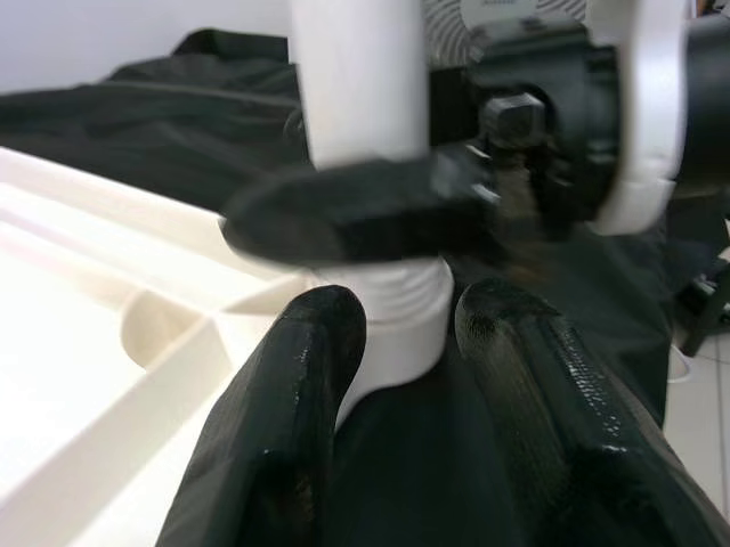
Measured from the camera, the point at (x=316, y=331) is 74 millimetres away.
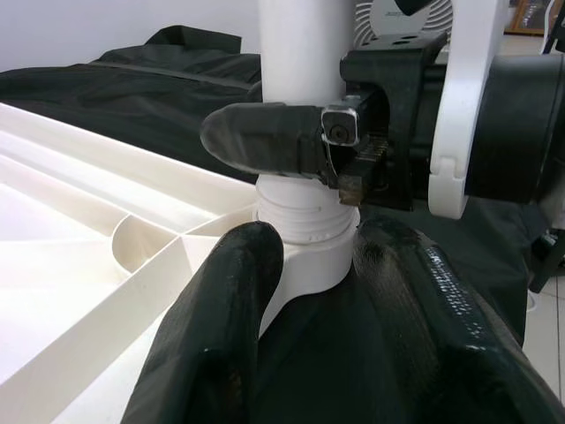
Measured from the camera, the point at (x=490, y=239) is 239 millimetres away.
